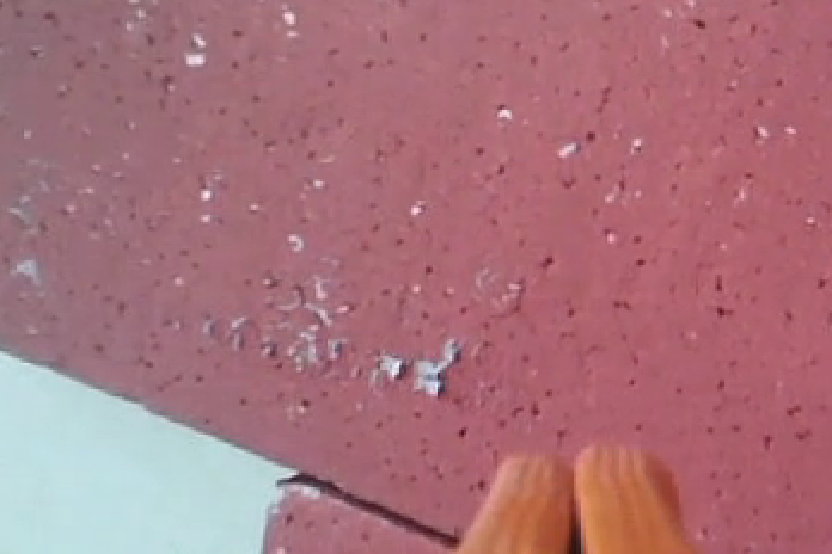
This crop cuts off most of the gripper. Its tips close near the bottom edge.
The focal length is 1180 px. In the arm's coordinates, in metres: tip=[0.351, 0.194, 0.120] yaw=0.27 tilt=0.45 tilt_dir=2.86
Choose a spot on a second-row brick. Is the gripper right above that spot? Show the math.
Second-row brick: pixel (517, 158)
Where the gripper would land: (766, 358)
Offset right in the image ≈ -0.047 m
Offset up in the image ≈ 0.032 m
Image right, in the arm's axes = (cos(yaw), sin(yaw)) = (cos(0.27), sin(0.27)) = (0.964, 0.267)
Image up, in the arm's axes = (-sin(yaw), cos(yaw)) = (-0.267, 0.964)
Move = offset right * image right + offset up * image up = -0.047 * (0.964, 0.267) + 0.032 * (-0.267, 0.964) = (-0.054, 0.018) m
Goal = tip + move = (0.351, 0.194) + (-0.054, 0.018) = (0.297, 0.212) m
Length of the move = sqrt((-0.054)^2 + 0.018^2) = 0.057 m
Lined up (within 0.02 m)? 0.057 >= 0.02, so no
